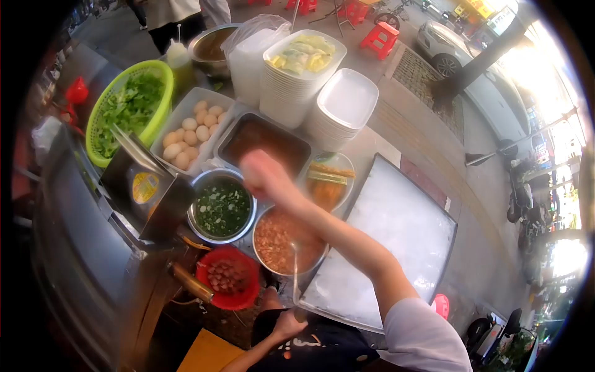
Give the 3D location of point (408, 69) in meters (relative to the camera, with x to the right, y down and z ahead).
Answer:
(1.830, -2.106, 2.460)

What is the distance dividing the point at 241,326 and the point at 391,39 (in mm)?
3706

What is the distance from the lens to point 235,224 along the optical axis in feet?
1.589

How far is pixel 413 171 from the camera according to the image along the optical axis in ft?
2.236

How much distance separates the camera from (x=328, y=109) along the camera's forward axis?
44.9 centimetres

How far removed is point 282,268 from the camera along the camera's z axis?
0.426 meters

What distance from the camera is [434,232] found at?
0.622 metres

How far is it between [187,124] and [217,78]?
0.239 meters

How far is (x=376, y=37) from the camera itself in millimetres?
2207

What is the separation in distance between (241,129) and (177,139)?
0.204 metres

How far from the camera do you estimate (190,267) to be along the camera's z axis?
2.632 ft

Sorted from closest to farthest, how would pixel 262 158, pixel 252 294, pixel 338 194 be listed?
pixel 262 158 < pixel 338 194 < pixel 252 294

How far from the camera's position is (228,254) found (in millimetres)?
987

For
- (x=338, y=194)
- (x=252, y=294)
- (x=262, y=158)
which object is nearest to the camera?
(x=262, y=158)

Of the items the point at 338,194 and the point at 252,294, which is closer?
the point at 338,194

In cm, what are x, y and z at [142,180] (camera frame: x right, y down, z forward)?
(-33.5, -2.0, 29.3)

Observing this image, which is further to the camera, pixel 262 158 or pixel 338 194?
pixel 338 194

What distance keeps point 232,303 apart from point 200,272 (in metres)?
0.284

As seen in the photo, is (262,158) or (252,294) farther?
(252,294)

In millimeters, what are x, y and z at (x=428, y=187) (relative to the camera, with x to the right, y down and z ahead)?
(524, -12, 677)

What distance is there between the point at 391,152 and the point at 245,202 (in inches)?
21.82

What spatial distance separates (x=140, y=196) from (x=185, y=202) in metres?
0.142

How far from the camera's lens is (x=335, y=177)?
1.866 ft
